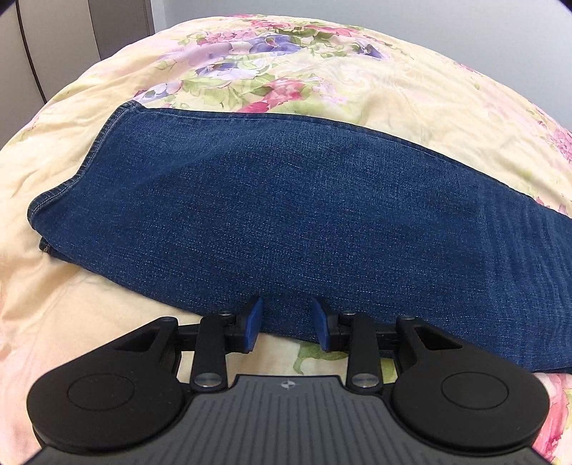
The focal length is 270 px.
is pixel (435,321) closer than 5.9 cm to the camera Answer: no
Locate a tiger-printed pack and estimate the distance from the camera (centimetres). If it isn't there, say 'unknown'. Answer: unknown
Do you have the pants in sight? Answer: yes
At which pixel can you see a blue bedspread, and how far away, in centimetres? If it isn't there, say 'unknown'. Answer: unknown
Locate the flowered bedspread with one point. If it isn't there, say 'unknown'. Answer: (393,93)
Please tell me the depth of pixel (129,164) as seen from the camera. Report lengths in centimetres. Answer: 19.9 cm
